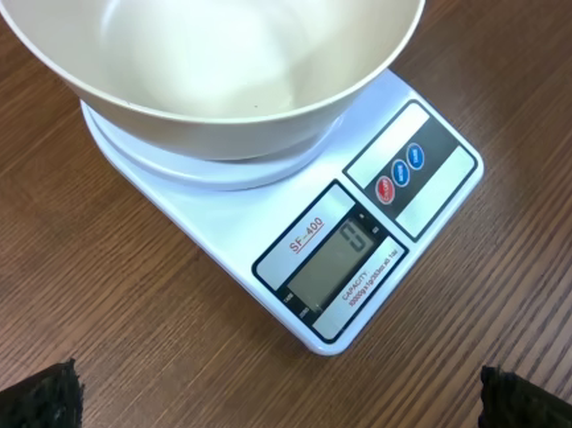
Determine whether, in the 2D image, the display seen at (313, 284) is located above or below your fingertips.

above

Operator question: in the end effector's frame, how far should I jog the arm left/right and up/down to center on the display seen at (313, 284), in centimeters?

1.2 right, 4.3 down

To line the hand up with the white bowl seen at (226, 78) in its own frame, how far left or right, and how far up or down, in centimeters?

3.2 left, 5.0 up

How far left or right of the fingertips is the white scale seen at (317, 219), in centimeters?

1.5 right

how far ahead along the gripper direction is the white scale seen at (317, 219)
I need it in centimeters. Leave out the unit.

13.4

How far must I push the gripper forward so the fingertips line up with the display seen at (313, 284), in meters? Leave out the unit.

0.113

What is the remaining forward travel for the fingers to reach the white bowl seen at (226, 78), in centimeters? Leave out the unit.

16.0

